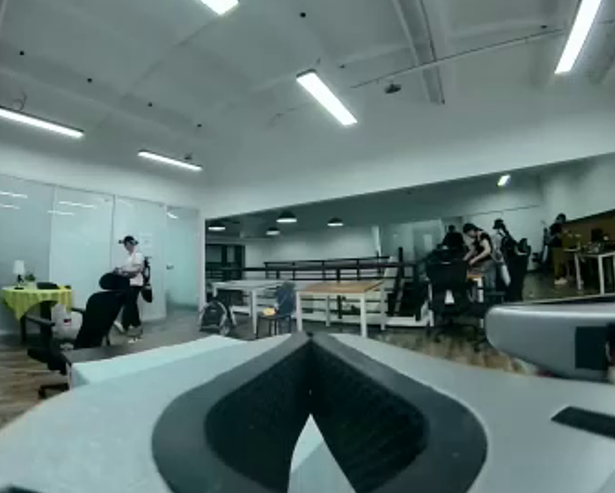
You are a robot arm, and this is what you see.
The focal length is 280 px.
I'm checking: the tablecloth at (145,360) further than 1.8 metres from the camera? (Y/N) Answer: N.
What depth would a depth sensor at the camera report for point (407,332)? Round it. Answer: Approx. 3.8 metres.
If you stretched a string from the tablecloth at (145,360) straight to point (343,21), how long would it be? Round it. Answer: Approx. 3.4 metres.
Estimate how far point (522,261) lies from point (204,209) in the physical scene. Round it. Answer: Approx. 6.1 metres.
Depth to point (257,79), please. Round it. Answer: Approx. 3.4 metres.
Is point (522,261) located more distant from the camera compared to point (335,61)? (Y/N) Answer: N.
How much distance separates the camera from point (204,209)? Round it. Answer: Approx. 6.2 metres.
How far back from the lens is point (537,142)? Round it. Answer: Approx. 3.0 metres.
